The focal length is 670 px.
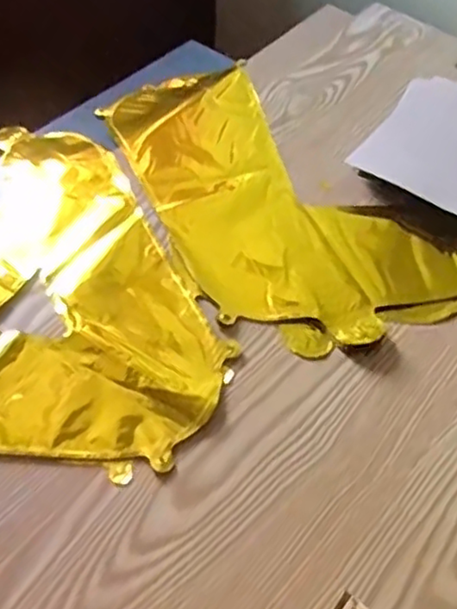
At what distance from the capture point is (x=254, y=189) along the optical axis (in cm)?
65.9

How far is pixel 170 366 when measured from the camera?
1.705 feet

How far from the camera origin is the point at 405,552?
44.6cm

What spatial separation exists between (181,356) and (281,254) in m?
0.140

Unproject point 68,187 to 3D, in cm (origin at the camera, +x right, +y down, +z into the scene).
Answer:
(-15.8, -11.6, 64.9)

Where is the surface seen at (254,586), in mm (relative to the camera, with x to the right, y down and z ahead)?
(16, 177, 429)

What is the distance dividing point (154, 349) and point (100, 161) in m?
0.248

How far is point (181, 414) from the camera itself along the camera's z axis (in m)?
0.496

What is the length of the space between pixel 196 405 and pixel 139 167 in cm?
28.3

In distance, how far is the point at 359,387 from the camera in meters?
0.521

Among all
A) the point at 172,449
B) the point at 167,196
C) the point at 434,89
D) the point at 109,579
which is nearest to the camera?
the point at 109,579

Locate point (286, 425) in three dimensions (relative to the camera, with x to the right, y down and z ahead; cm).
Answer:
(4.2, 8.9, 49.7)

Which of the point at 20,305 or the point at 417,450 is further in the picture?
the point at 20,305

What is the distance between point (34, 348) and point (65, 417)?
69 mm

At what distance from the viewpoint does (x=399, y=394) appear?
51.9 cm

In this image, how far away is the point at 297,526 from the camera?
453 mm

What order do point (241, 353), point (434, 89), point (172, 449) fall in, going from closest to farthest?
point (172, 449) < point (241, 353) < point (434, 89)

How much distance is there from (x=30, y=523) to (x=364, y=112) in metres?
0.539

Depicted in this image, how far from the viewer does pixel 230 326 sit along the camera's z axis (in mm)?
550

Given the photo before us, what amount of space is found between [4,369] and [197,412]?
153 mm

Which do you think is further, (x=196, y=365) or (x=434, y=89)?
(x=434, y=89)

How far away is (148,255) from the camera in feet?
1.923

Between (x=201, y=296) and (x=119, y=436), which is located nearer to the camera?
(x=119, y=436)
